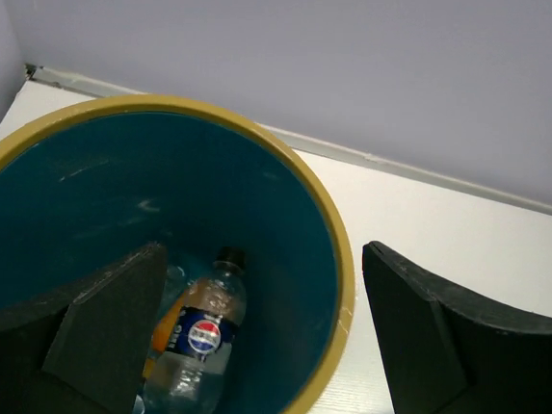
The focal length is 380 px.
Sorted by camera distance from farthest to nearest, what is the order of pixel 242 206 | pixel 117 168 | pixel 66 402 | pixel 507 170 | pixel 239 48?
pixel 507 170 → pixel 239 48 → pixel 242 206 → pixel 117 168 → pixel 66 402

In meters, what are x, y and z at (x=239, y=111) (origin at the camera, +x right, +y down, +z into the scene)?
(-0.066, -0.173, 0.681)

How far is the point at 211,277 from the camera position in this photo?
359 millimetres

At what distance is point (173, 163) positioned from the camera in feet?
1.101

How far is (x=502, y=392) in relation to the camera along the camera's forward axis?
0.060 m

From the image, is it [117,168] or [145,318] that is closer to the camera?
[145,318]

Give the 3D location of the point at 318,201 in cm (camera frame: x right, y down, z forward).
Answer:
(3.3, -0.4, 29.4)

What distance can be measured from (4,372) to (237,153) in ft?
0.873

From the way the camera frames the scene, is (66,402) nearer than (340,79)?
Yes

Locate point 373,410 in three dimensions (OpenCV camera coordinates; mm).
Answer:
(128, 268, 491)

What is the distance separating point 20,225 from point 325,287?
8.77 inches

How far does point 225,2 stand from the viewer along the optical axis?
51.4cm

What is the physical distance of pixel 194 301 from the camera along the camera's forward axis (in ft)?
1.104

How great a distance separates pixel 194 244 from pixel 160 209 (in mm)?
62

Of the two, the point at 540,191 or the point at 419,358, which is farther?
the point at 540,191

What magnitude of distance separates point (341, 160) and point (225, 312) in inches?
17.76

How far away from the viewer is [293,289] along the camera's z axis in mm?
326

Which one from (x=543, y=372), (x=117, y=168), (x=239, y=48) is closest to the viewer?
(x=543, y=372)

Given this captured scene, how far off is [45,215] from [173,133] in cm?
11.6

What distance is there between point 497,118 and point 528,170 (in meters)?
0.189

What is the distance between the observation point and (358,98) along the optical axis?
25.12 inches

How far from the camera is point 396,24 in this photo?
0.523 m

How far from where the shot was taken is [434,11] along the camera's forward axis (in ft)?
1.647
